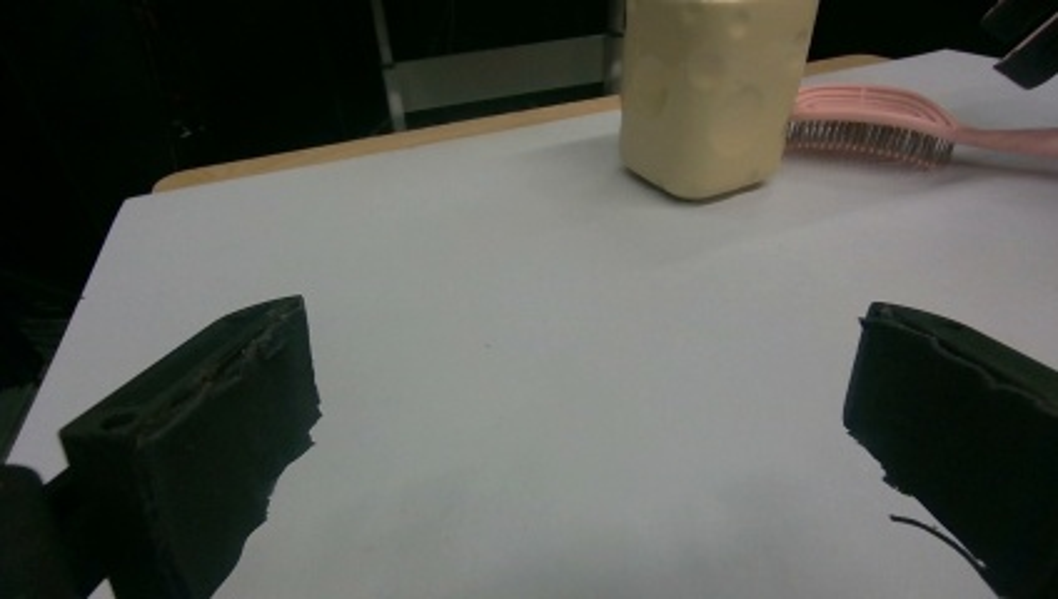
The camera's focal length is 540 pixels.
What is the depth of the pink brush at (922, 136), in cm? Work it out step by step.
Physical span ≈ 4.2 cm
Edges: (918, 165), (928, 100)
Apparent span = √((928 - 918)² + (165 - 100)²) = 66 px
Distance = focal length × physical span / apparent span = 540 × 4.2 / 66 = 34.4 cm
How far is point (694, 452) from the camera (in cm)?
18.4
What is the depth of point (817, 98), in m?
0.377
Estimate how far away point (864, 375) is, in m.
0.089
